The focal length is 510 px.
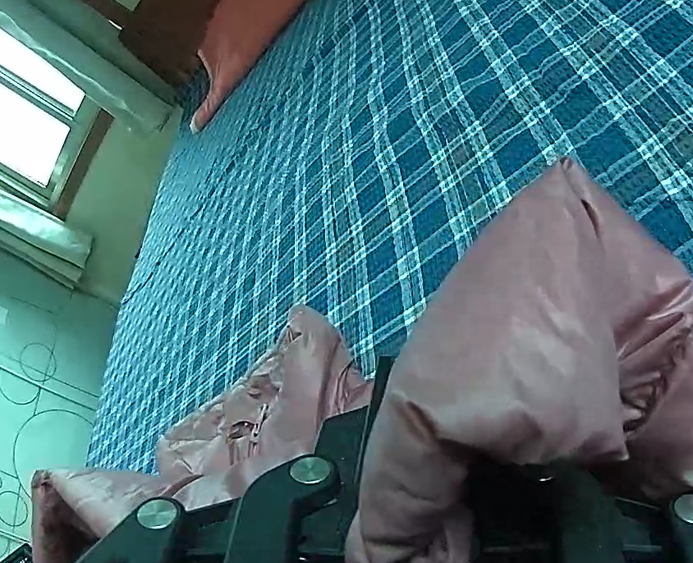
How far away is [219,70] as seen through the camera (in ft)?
3.80

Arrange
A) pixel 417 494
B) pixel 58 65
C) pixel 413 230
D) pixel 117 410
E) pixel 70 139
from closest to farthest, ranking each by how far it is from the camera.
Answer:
pixel 417 494
pixel 413 230
pixel 117 410
pixel 58 65
pixel 70 139

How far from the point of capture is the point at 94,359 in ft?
7.65

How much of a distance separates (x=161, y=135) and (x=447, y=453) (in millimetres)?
1914

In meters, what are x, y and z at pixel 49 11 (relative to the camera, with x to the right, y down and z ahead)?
(-1.073, -0.883, 1.329)

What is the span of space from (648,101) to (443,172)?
0.12 meters

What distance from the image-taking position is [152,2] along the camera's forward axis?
4.628ft

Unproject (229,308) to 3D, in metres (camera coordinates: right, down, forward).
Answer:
(-0.113, 0.026, 0.473)

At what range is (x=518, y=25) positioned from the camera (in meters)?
0.27

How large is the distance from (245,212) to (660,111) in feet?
1.50

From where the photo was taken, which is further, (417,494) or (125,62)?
(125,62)

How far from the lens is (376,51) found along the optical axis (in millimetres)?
455

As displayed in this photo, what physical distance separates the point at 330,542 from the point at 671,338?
6.6cm

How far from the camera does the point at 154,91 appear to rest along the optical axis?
61.52 inches

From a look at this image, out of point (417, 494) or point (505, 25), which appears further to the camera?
point (505, 25)

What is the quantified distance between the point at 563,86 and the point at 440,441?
21.3 centimetres

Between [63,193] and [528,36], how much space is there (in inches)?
92.33

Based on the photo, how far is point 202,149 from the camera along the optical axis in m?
1.05

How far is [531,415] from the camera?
0.208 ft

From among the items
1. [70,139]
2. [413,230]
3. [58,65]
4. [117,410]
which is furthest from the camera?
[70,139]

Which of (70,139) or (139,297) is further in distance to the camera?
(70,139)

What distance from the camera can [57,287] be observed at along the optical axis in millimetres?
2373

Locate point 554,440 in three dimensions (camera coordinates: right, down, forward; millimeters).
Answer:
(28, 23, 63)
